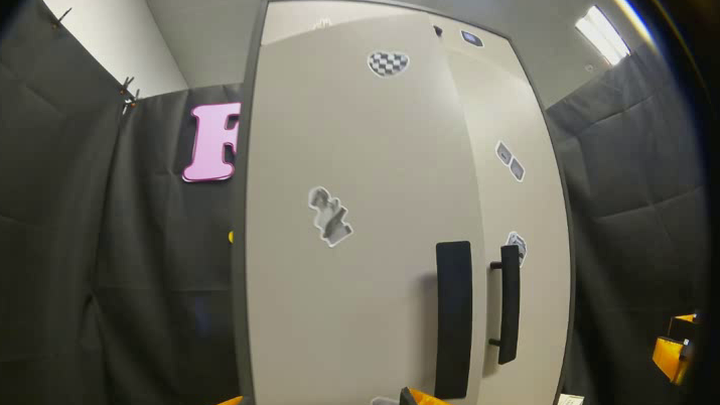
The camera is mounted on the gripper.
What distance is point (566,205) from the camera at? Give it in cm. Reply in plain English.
Point (566,205) is at a depth of 44.4 cm.
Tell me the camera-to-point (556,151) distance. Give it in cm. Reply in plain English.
Along the camera's viewing axis, point (556,151) is 46.8 cm out.
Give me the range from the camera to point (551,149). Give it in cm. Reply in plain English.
From the lens, point (551,149) is about 46.5 cm away.
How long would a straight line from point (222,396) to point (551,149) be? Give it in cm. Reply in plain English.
Point (222,396) and point (551,149) sit about 118.9 cm from each other.
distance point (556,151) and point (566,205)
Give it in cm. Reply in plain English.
The distance separating point (556,151) and point (566,205) is roughly 10.4 cm.
